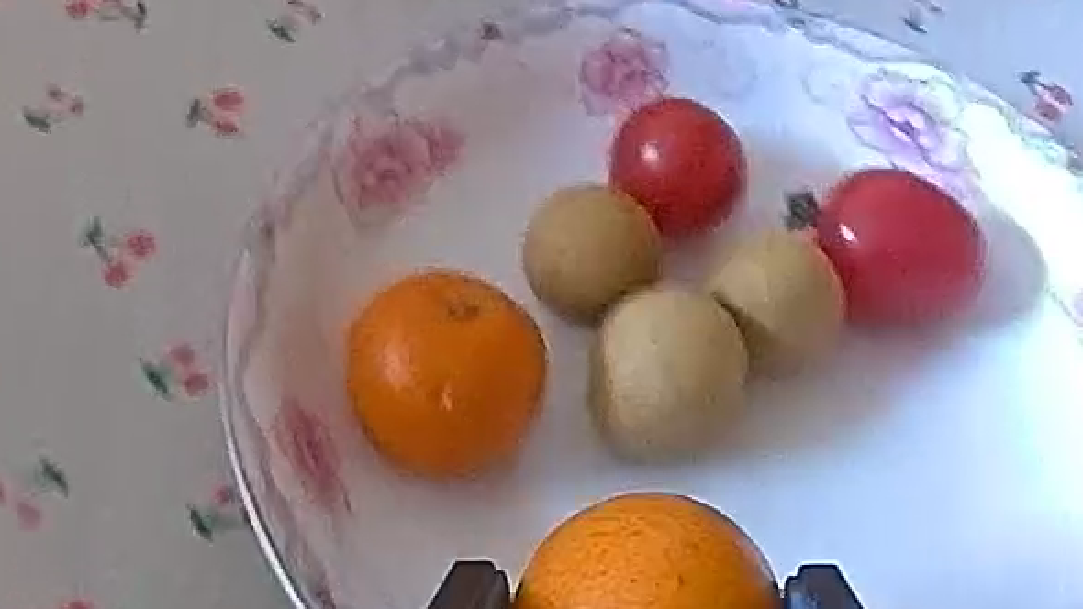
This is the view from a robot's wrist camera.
Question: If the photo were rotated 90 degrees clockwise, which would be further right: the small tan fruit at 667,354 or the red fruit at 678,156?
Answer: The red fruit

Question: If the image were rotated by two quarter turns, would the plate at 953,463 sit on the right or left?
Answer: Left

